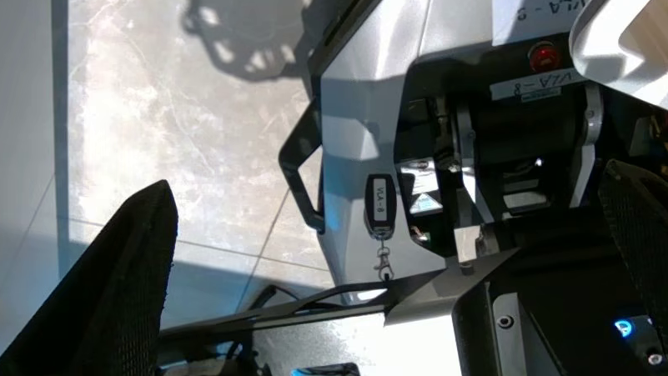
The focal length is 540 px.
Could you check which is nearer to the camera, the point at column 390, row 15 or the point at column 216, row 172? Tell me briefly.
The point at column 390, row 15 is nearer the lens.
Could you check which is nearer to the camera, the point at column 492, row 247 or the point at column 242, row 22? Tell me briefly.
The point at column 492, row 247 is nearer the lens.
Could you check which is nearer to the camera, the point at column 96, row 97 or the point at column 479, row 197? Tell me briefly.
The point at column 479, row 197 is nearer the lens.
